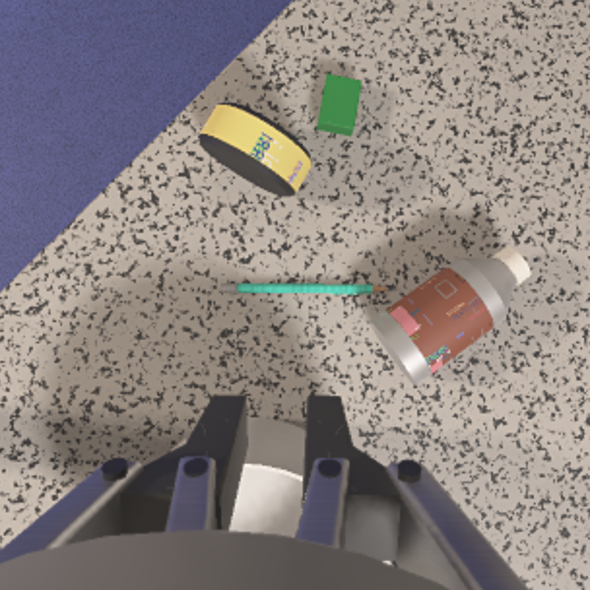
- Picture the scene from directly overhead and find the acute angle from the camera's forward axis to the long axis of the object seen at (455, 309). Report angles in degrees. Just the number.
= 58
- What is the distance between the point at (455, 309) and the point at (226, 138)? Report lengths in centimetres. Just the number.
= 20.6
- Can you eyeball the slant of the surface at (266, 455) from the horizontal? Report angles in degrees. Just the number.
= 89
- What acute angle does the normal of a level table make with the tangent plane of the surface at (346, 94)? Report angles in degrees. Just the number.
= 90
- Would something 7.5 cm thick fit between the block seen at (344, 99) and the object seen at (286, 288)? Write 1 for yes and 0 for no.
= 1
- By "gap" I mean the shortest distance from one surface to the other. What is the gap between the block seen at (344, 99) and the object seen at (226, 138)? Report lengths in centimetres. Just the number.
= 3.5
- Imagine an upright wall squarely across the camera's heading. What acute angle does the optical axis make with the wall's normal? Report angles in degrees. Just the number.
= 89
